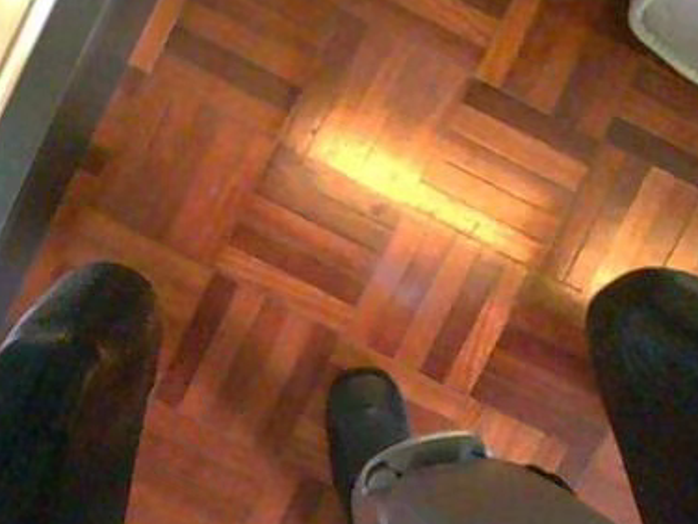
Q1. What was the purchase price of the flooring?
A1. The photo does not show its price.

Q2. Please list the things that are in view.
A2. A wooden floor, dark rounded objects, a pale object at the upper right, and a dark strip at the left.

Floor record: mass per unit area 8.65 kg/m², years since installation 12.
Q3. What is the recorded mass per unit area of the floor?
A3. 8.65 kg/m²

Q4. Please tell me the depth of pixel (136, 314) as seen from the camera.
A4. 9.1cm

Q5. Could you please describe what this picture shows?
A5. The picture shows a downward view of a glossy reddish-brown surface of wooden strips laid in alternating directions, with a bright reflection on it, dark rounded shapes along the lower part of the view, and a partly visible pale object in the upper right corner.

